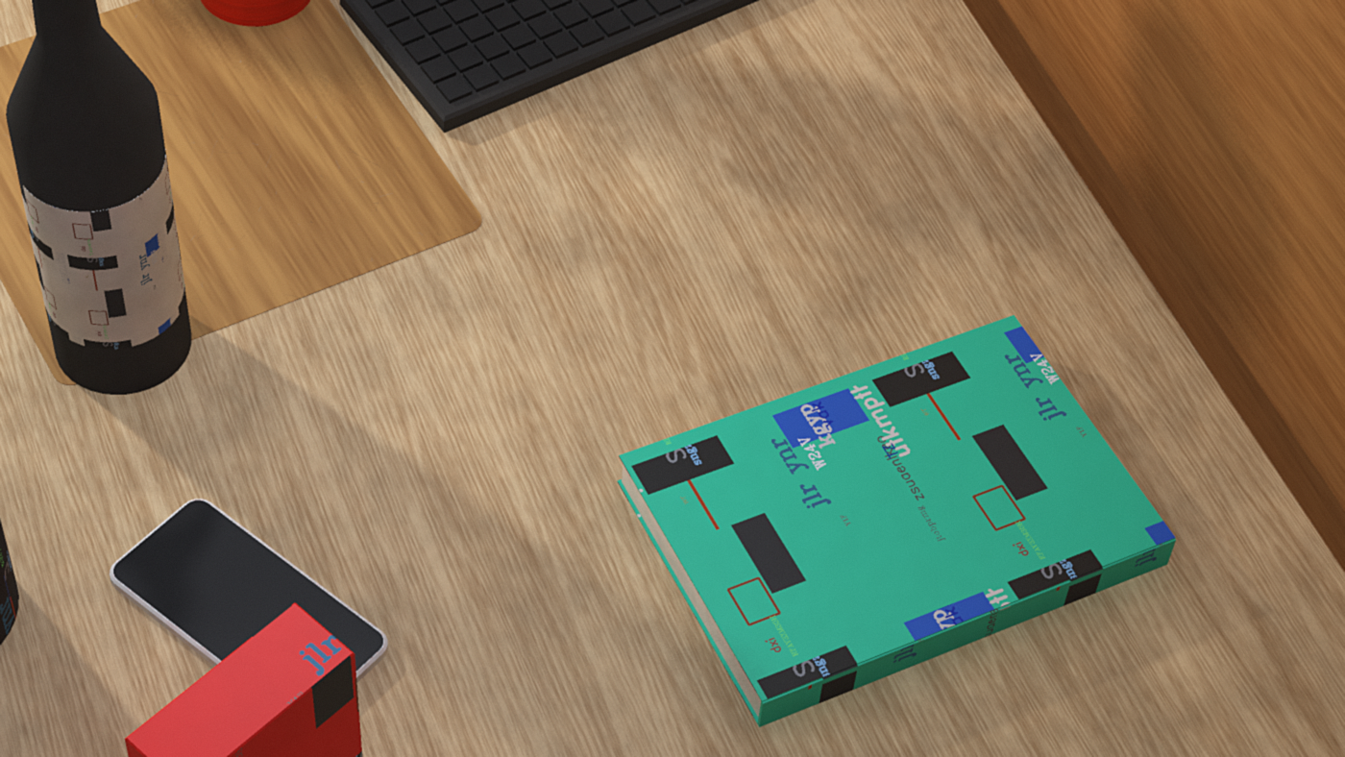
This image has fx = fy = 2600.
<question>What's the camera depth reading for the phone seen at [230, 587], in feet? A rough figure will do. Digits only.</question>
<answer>4</answer>
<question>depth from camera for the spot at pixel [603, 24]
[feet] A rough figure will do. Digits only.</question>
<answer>5</answer>
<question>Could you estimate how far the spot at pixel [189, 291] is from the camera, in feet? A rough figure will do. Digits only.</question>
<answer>5</answer>
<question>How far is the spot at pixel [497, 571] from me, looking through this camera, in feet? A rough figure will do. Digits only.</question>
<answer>5</answer>
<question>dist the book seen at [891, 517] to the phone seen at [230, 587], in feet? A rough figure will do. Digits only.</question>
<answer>1</answer>
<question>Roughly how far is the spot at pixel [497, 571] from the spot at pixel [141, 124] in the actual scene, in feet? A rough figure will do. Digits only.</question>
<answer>1</answer>
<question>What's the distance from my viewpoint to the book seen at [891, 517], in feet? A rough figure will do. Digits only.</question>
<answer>5</answer>
